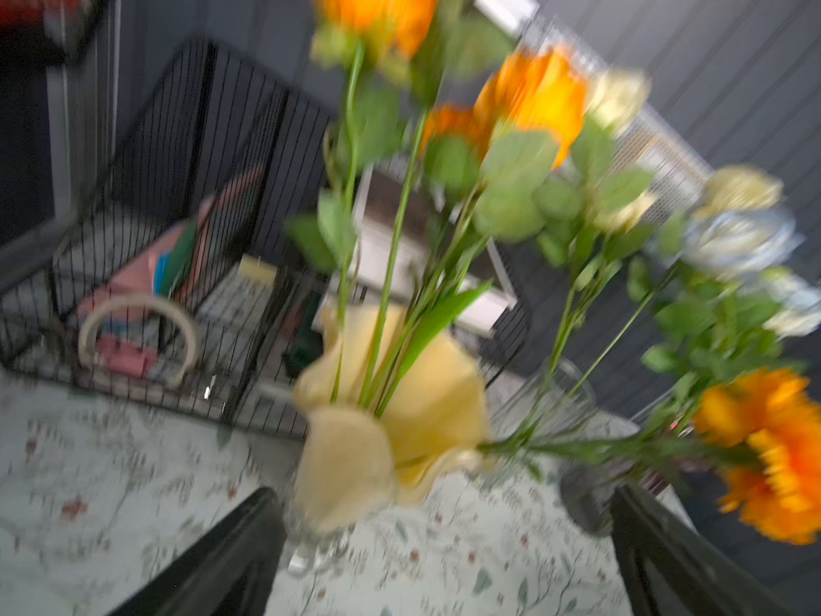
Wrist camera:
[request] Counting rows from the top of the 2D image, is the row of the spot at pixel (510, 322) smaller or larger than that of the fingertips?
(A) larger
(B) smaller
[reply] (B)
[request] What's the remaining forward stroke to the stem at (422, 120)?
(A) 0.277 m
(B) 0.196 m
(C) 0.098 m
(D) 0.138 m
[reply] (B)
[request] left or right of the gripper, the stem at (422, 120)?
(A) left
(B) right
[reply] (A)
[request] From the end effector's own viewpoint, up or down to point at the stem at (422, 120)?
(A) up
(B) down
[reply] (A)
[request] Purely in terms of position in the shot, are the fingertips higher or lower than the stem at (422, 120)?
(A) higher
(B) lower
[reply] (B)
